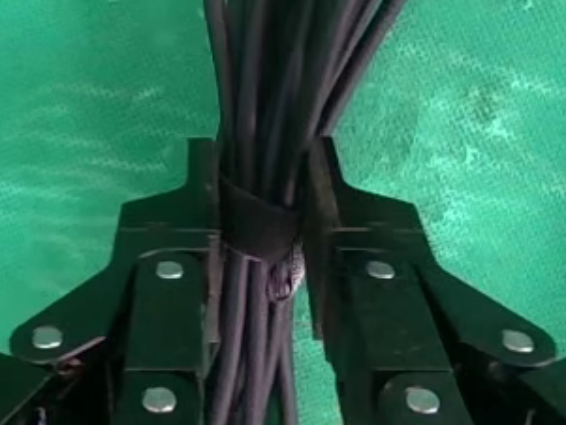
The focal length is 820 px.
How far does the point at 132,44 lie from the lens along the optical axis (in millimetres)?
127

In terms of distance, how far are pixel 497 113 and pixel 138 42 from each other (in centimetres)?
5.9

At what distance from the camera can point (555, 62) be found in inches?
5.25

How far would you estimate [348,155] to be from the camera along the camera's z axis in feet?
0.444

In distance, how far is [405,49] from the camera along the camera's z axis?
13.1 cm

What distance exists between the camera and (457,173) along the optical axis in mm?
137

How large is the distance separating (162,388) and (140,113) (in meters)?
0.051

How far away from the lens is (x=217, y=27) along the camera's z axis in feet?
0.411

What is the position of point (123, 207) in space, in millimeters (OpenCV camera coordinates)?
(-26, -1, 129)

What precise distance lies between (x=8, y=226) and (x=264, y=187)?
4.3cm

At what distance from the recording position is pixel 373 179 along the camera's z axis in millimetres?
136

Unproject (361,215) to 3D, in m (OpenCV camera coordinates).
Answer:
(0.012, 0.000, 0.127)

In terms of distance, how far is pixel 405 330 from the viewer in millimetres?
106

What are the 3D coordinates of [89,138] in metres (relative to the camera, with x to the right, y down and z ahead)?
(-0.032, -0.012, 0.131)

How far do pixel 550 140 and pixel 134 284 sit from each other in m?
0.071

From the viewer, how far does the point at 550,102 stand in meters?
0.135

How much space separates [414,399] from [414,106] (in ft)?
0.180

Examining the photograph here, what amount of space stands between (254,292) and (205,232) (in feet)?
0.079
